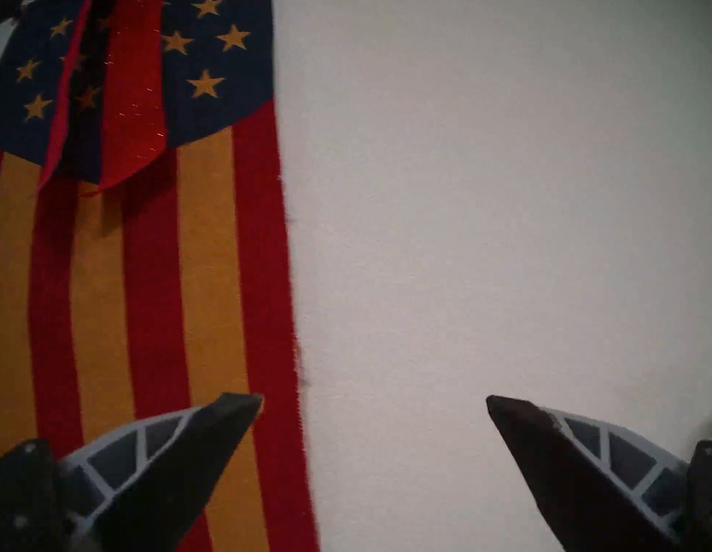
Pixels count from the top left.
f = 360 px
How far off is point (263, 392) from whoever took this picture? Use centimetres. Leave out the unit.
29.8
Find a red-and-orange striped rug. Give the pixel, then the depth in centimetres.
(138, 353), 28.8 cm
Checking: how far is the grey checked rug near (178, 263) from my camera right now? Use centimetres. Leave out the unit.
not in this picture
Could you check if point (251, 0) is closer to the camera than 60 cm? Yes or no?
yes
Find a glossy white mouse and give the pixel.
not in this picture
